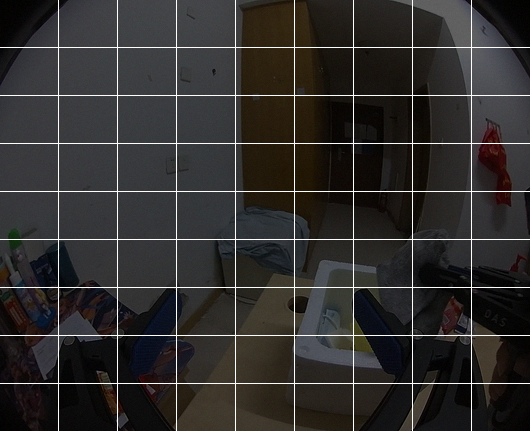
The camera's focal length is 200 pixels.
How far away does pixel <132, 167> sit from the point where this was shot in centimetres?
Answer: Approximately 70.1 cm.
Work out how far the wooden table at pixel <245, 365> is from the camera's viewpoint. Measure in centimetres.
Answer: Approximately 29.7 cm.
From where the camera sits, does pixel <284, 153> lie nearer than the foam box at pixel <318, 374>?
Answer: No.
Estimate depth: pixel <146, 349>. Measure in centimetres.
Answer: Approximately 6.5 cm.
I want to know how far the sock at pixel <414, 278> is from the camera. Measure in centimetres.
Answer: Approximately 15.2 cm.
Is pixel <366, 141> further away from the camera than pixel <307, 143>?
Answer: Yes.
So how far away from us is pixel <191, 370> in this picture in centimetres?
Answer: Approximately 89.5 cm.
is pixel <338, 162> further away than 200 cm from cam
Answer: Yes.
